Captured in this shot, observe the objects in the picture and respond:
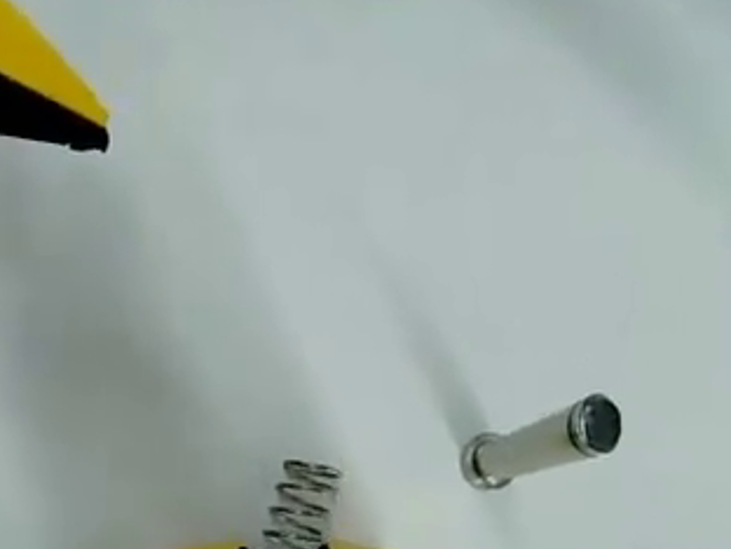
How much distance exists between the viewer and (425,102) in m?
0.199

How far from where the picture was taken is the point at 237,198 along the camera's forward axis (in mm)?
163

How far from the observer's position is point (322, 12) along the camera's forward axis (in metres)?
0.224

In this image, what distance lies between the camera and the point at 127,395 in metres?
0.126

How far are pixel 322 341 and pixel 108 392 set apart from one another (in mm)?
64

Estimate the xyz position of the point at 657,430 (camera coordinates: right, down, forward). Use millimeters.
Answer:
(104, 49, 146)

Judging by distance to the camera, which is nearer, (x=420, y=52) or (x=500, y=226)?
(x=500, y=226)

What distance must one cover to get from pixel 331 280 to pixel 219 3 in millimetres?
169

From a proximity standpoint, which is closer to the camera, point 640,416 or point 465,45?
point 640,416

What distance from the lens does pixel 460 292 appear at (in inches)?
6.21

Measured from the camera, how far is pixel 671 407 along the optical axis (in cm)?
15.1

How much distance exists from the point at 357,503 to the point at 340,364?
3.9cm

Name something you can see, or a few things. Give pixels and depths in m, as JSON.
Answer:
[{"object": "spring", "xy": [294, 533], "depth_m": 0.114}, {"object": "short metal pin", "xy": [544, 442], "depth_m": 0.094}]

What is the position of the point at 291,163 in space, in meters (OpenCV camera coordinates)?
(-0.025, -0.040, 0.173)

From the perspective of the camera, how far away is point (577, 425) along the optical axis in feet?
0.274

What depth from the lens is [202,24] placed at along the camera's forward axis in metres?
0.211

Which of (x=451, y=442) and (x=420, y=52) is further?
(x=420, y=52)

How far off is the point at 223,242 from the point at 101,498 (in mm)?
87
